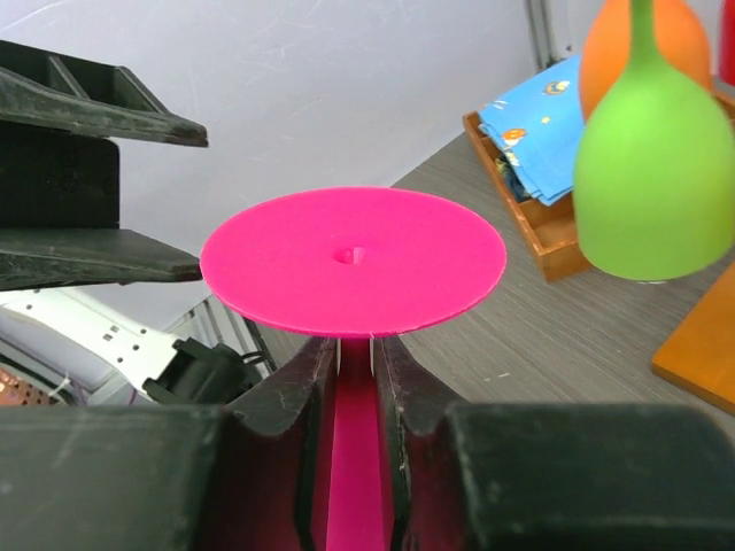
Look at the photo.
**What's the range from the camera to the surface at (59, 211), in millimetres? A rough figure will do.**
Roughly 177 mm.

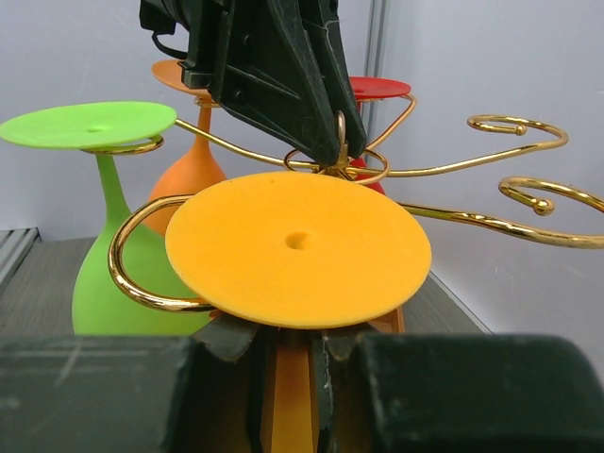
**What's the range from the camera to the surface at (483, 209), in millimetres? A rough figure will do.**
Roughly 544 mm.

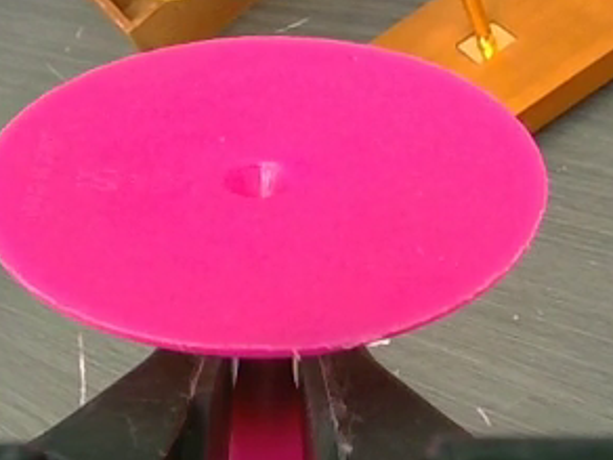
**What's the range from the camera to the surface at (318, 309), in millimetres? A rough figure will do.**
Roughly 91 mm.

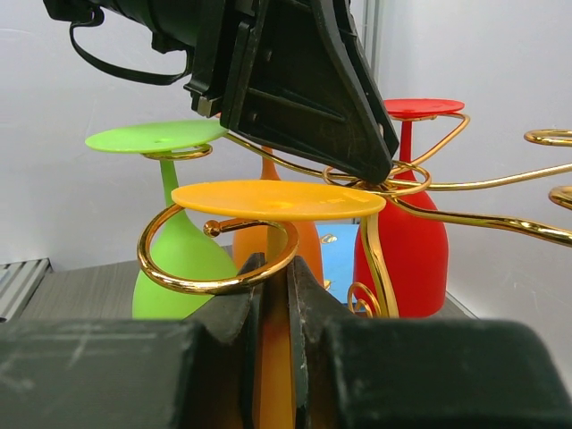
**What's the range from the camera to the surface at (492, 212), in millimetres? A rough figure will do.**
Roughly 508 mm.

